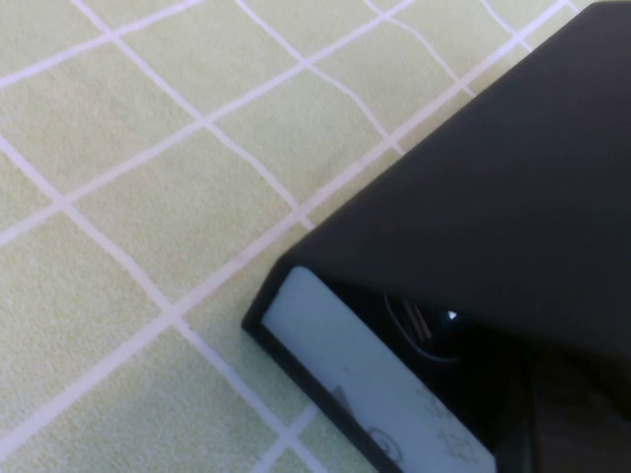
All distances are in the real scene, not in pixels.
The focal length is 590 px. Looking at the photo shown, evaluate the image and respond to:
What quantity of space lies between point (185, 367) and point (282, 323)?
0.082ft

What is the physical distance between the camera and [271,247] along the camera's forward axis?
163mm

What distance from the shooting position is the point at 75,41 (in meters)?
0.177

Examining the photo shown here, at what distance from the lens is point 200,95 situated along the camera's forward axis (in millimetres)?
182

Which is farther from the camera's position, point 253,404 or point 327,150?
point 327,150

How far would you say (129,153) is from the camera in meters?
0.163

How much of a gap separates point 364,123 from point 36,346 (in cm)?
12.0

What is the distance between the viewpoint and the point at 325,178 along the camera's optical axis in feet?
0.594

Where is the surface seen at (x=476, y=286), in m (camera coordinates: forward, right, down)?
(0.102, 0.028, 0.007)

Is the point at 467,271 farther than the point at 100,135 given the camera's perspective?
No

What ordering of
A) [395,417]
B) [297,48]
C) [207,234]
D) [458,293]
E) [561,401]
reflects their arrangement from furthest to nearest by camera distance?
1. [297,48]
2. [207,234]
3. [395,417]
4. [458,293]
5. [561,401]

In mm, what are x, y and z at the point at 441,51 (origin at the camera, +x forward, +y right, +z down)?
(232, 50, -75)

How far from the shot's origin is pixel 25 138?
156 mm

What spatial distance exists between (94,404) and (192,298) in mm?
33

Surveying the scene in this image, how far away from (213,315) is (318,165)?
6.1 centimetres

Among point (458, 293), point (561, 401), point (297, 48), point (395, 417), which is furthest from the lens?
point (297, 48)

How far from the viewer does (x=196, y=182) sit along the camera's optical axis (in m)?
0.165

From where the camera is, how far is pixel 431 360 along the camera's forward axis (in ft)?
0.394

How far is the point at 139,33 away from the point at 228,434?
12.6cm

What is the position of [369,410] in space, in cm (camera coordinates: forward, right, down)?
(13.3, 1.3, 3.7)

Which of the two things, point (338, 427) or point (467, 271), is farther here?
point (338, 427)

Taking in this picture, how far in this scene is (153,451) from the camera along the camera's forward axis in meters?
0.129

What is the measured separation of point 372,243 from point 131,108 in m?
0.092
